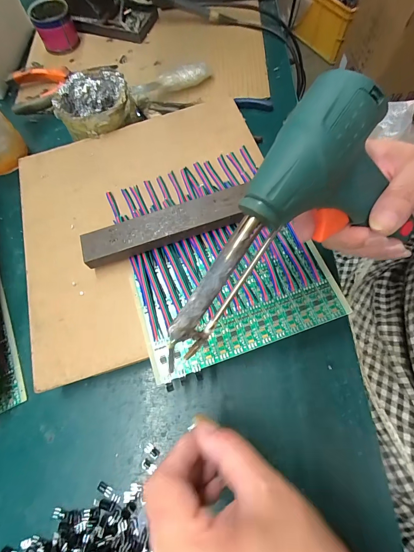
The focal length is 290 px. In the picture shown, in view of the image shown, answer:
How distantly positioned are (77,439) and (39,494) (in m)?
0.047

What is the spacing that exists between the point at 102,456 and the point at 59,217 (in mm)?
226

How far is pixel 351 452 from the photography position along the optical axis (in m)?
0.230

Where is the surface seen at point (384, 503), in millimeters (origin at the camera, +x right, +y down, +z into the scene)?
(130, 167, 215)

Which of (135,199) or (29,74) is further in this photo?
(29,74)

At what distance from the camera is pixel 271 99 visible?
0.372 m

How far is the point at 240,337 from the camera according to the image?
23.1 cm

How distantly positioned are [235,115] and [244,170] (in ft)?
0.277

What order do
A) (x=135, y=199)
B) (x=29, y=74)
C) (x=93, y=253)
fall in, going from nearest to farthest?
1. (x=93, y=253)
2. (x=135, y=199)
3. (x=29, y=74)

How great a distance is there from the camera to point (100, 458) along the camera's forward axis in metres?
0.241

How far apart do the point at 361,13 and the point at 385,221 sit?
1.703 meters

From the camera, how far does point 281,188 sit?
0.150 meters

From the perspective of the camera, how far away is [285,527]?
132 mm

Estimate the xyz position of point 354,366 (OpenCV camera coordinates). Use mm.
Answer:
(128, 78, 252)

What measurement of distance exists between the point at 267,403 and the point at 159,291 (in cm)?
13.4

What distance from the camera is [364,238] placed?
198mm

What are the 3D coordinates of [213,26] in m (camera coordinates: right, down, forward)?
(0.010, -0.386, 0.433)

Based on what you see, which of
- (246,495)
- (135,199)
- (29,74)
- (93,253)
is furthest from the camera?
(29,74)

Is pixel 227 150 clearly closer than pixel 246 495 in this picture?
No

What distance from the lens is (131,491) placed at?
0.753ft

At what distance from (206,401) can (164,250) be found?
138mm

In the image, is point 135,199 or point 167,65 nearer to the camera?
point 135,199

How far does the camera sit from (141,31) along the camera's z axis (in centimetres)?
41.6
